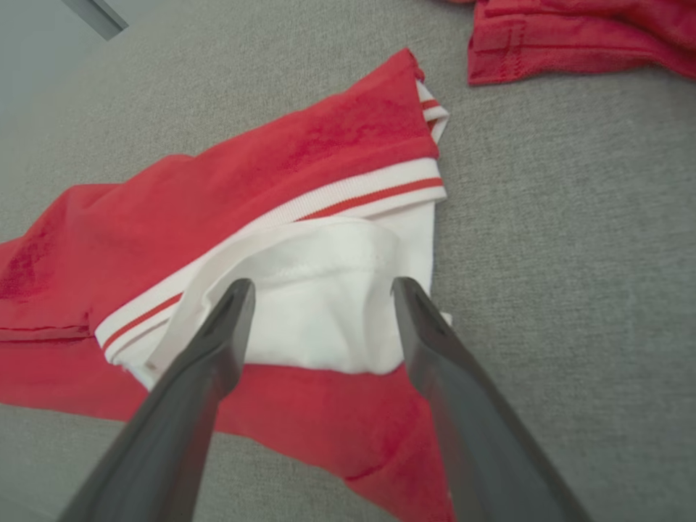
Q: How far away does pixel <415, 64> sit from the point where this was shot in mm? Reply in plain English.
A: Looks like 141mm.
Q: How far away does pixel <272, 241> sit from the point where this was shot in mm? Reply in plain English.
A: Looks like 127mm.
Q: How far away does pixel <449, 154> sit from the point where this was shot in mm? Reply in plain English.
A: Looks like 145mm.
